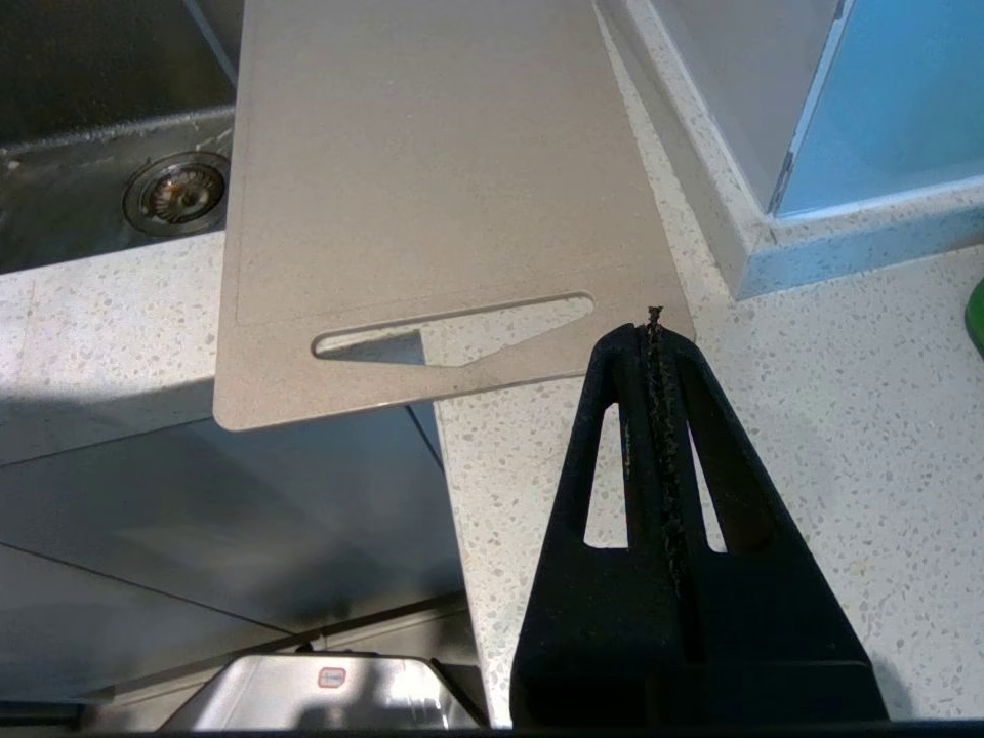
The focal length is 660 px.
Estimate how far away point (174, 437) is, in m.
0.38
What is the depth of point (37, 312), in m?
0.37
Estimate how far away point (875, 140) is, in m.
0.30
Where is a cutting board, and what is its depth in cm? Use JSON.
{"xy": [440, 193], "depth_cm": 39.6}
